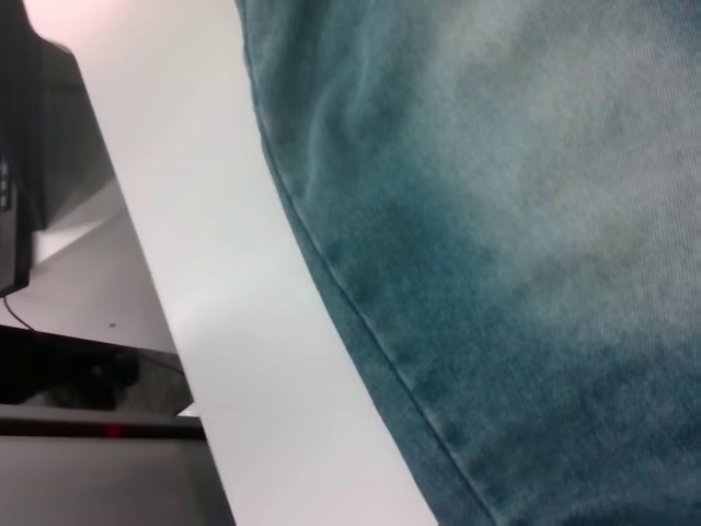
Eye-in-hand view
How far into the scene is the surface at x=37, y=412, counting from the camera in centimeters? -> Roughly 54.5 centimeters from the viewpoint.
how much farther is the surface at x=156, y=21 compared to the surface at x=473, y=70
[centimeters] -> The surface at x=156, y=21 sits 12.1 centimeters further back.
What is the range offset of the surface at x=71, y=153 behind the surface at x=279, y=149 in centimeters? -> 38.2 centimeters, approximately.
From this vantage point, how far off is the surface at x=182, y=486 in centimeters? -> 60.7 centimeters, roughly.
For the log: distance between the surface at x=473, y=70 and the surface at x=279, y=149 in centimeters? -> ~8.6 centimeters
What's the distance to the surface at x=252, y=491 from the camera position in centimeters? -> Roughly 25.8 centimeters.
